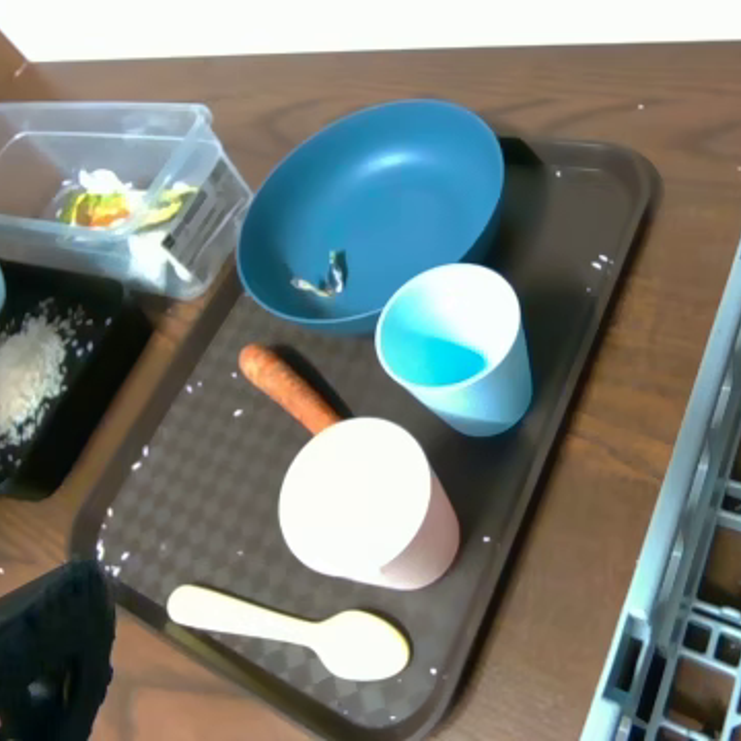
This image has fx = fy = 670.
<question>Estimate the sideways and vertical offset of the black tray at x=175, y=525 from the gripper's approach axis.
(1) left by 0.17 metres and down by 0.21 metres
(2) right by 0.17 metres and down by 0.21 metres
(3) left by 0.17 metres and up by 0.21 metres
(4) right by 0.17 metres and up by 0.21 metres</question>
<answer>(1) left by 0.17 metres and down by 0.21 metres</answer>
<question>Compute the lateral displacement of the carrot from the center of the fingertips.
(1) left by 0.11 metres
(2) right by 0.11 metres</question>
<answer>(1) left by 0.11 metres</answer>
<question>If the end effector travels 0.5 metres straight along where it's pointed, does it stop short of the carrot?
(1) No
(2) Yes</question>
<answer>(1) No</answer>
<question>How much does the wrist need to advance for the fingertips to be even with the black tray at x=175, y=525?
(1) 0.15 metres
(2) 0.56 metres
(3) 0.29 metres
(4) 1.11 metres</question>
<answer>(3) 0.29 metres</answer>
